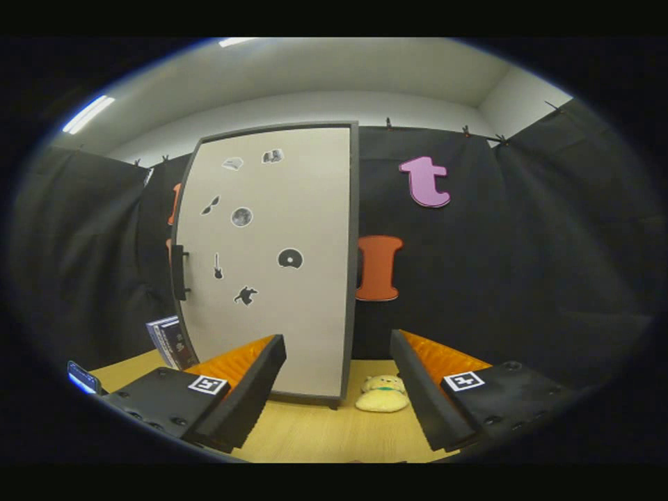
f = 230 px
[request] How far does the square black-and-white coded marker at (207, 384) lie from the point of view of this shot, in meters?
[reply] 0.066 m
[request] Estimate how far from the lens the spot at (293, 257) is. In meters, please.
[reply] 0.360 m
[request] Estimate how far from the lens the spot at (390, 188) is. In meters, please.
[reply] 0.801 m
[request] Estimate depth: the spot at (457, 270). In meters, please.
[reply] 0.751 m
